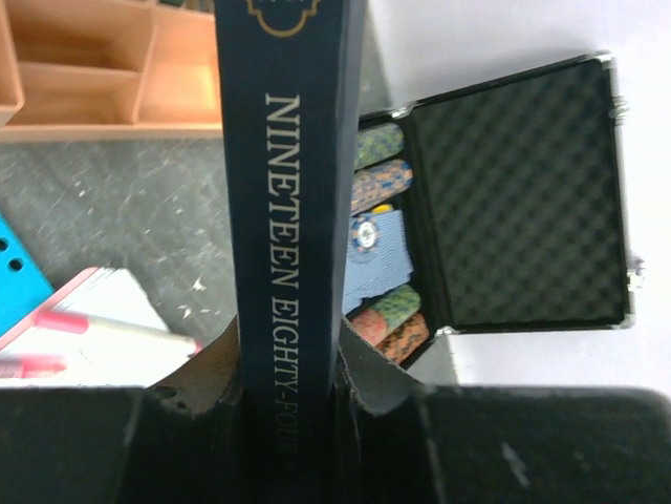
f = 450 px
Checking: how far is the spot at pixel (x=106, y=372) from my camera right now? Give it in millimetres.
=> The depth of the spot at pixel (x=106, y=372) is 306 millimetres.
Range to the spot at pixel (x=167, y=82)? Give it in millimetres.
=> The spot at pixel (x=167, y=82) lies at roughly 333 millimetres from the camera.
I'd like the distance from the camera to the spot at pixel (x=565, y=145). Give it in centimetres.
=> The spot at pixel (x=565, y=145) sits 49.7 centimetres from the camera.
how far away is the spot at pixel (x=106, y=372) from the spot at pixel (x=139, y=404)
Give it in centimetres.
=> From the spot at pixel (x=139, y=404) to the spot at pixel (x=106, y=372) it is 31.9 centimetres.
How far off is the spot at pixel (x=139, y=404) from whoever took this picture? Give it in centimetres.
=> The range from the camera to the spot at pixel (x=139, y=404) is 3.3 centimetres.
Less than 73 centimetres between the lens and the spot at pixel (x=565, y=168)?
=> yes
